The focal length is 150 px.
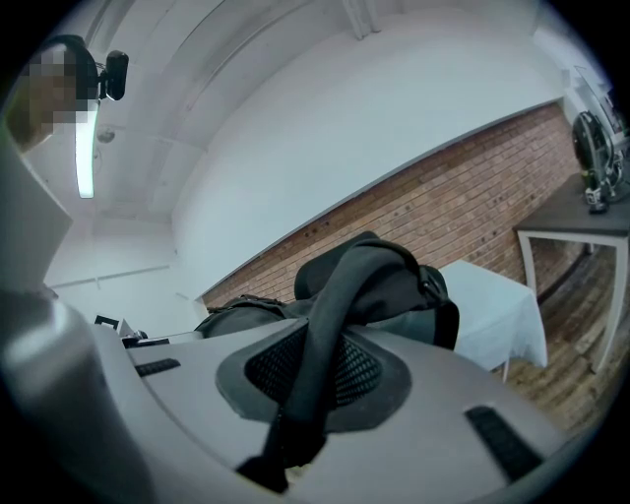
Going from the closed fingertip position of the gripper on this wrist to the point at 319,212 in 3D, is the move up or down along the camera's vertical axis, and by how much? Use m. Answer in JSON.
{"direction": "up", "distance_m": 0.283}

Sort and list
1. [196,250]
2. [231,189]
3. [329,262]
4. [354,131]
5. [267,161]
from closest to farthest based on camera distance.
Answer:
[329,262] → [354,131] → [267,161] → [231,189] → [196,250]

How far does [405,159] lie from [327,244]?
73.5cm

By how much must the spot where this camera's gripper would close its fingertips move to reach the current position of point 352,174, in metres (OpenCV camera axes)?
(0.222, -0.490, 0.713)

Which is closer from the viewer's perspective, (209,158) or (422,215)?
(422,215)

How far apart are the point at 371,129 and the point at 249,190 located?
1.02m

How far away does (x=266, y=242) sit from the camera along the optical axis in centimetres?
113.8

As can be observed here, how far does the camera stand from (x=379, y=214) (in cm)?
90.3

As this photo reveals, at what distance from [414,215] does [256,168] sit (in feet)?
4.05

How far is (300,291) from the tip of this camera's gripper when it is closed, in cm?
39.1

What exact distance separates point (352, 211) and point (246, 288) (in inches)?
52.15

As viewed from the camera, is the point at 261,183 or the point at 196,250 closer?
the point at 261,183

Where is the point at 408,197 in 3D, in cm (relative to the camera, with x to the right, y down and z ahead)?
(57.0, -31.7, 81.8)

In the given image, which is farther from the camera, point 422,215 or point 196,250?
point 196,250

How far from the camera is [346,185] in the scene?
2.762 ft

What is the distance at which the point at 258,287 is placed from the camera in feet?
4.62

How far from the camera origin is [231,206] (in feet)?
4.14

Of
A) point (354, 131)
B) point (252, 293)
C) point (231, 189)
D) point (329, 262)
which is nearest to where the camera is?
point (329, 262)

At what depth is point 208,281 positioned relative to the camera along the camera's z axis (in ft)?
5.31

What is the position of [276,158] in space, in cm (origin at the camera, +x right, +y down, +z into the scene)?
(-31.0, -68.2, 101.6)

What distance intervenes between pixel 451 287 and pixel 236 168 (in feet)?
5.85

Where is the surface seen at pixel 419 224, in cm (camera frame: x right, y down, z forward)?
(63.9, -14.4, 80.9)

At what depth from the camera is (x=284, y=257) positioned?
1235 mm

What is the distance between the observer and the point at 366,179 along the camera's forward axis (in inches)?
31.19

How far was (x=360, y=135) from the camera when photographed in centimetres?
76.4

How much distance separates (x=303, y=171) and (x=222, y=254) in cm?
116.1

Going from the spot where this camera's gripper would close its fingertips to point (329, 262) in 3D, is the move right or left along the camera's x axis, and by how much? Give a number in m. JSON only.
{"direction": "right", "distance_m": 0.047}
